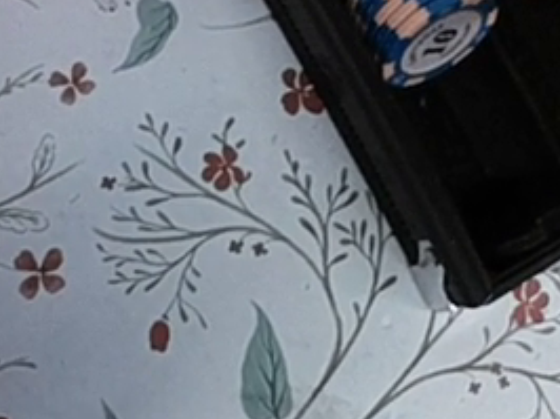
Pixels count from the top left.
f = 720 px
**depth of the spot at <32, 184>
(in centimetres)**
It's 18.7 centimetres away.

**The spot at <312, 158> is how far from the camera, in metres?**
About 0.210 metres from the camera.

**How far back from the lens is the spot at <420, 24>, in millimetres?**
That's 185 millimetres.

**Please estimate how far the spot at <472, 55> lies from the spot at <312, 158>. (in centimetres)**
About 6.2 centimetres apart.

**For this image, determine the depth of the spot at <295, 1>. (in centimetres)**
It's roughly 20.1 centimetres from the lens.

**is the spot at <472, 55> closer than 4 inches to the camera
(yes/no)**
no

